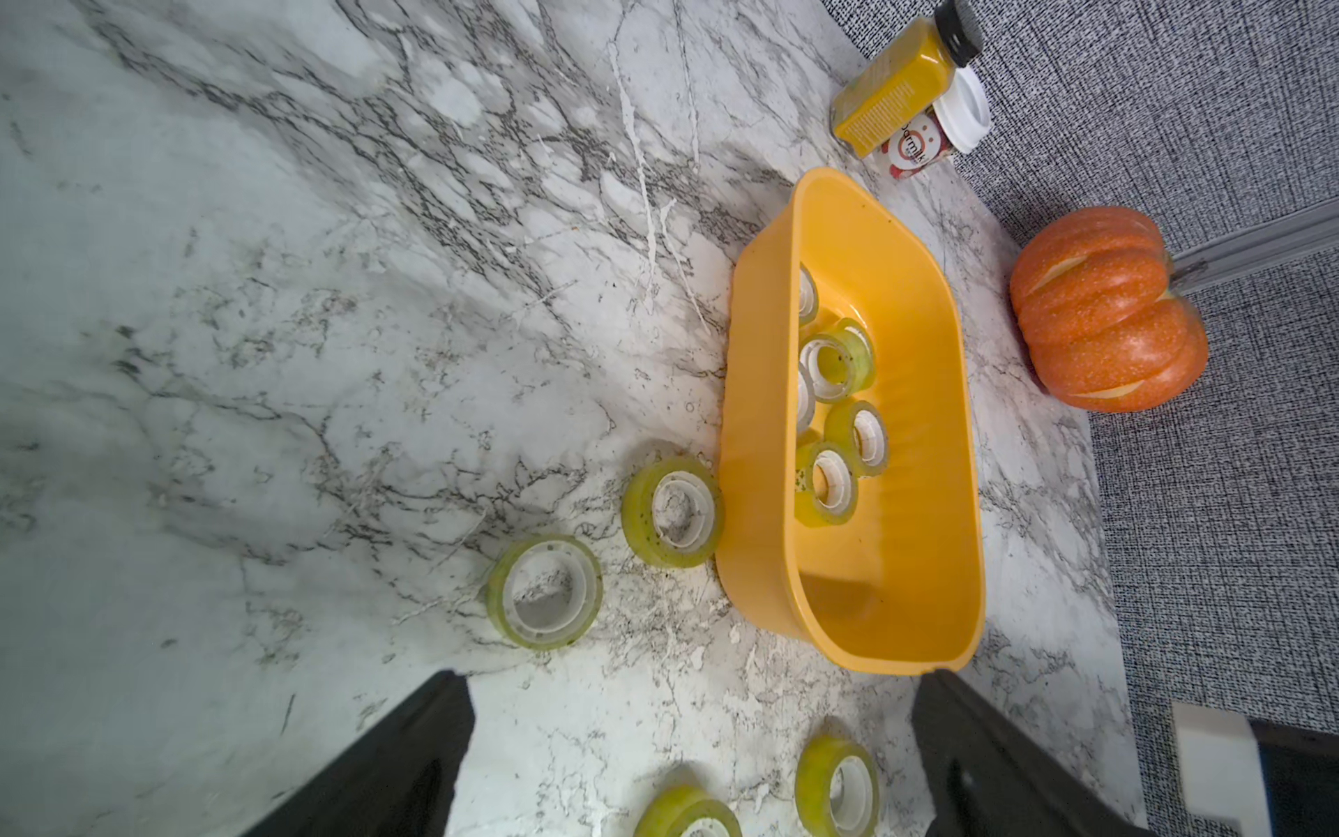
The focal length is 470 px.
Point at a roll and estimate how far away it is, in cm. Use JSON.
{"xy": [671, 498], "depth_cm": 21.9}
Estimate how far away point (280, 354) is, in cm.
15.2
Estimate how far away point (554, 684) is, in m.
0.181
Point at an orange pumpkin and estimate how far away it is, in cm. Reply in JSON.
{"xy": [1118, 344], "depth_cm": 45.4}
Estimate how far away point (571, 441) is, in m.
0.204
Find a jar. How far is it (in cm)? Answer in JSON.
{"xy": [950, 126], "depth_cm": 37.3}
